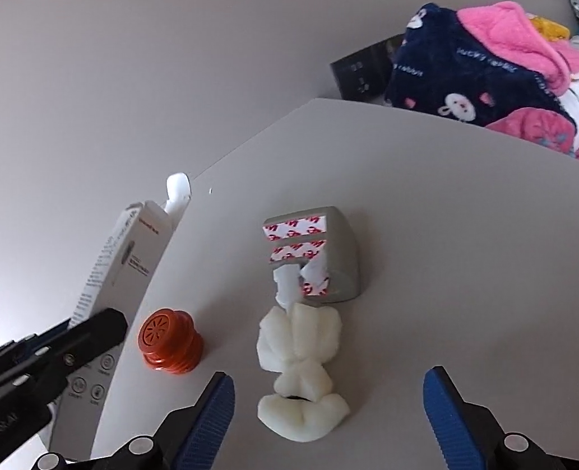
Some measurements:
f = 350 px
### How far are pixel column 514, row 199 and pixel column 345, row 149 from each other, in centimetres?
17.4

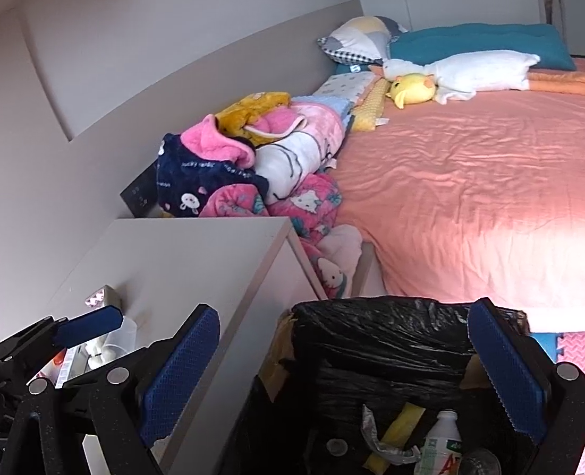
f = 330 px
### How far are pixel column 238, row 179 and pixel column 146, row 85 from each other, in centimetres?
40.8

